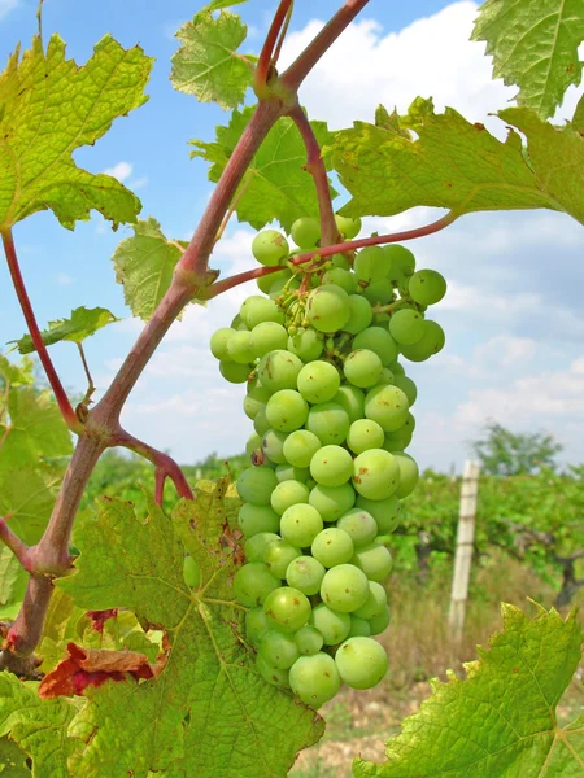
(1) how wide the grape stem located at column 332, row 250 is?
Solution: approx. 3 millimetres
(2) Please tell me how long the bunch of green grapes is.
Solution: approx. 171 millimetres
(3) Determine the physical width of the green grape located at column 314, row 678.
Solution: approx. 18 millimetres
(4) Need the grape stem located at column 332, row 250's length.
Solution: approx. 94 millimetres
